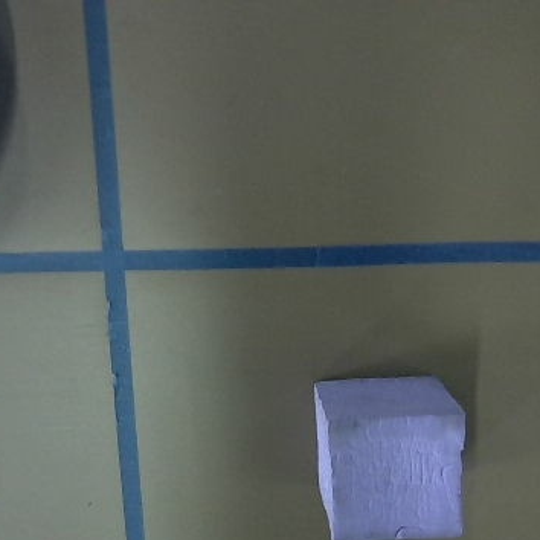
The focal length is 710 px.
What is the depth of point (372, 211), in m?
0.331
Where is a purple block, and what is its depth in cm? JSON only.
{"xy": [389, 433], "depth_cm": 30.1}
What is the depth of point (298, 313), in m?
0.345
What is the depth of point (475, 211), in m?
0.331
